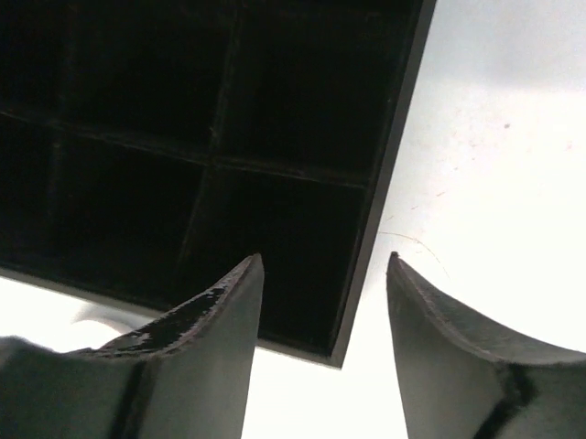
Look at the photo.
Operator: Not the pixel distance, the real one: how far is the spot at (424, 85) from the spot at (169, 78)? Reply in plain English.
Robot: About 148 mm apart.
Operator: How far off is the spot at (169, 78) from whoever took this picture? Reply in plain English.
Robot: Maybe 210 mm.
Operator: Estimate depth: the spot at (562, 90). Reply in plain English.
Robot: 223 mm or so.
Operator: 400 mm — is the spot at (275, 188) closer than that to the camera? Yes or no?
Robot: yes
Operator: Tell me if the spot at (424, 85) is nearer to the camera than 410 mm. Yes or no?
Robot: yes
Operator: What's the depth to the spot at (532, 51)? Reply in plain English.
Robot: Roughly 224 mm from the viewpoint.
Operator: For this image, determine the depth of the spot at (205, 38). Reply in plain English.
Robot: Roughly 203 mm.
